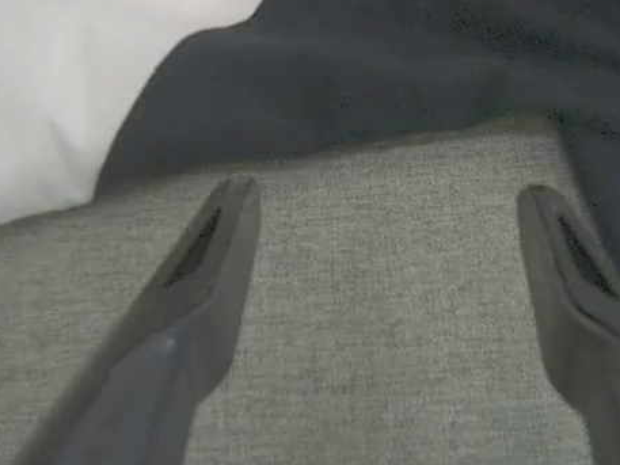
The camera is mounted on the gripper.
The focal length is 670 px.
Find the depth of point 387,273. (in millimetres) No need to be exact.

Point 387,273 sits 160 mm from the camera.

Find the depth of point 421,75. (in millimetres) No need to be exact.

Point 421,75 sits 161 mm from the camera.

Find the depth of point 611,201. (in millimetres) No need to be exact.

Point 611,201 sits 155 mm from the camera.

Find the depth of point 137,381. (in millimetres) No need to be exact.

Point 137,381 sits 75 mm from the camera.

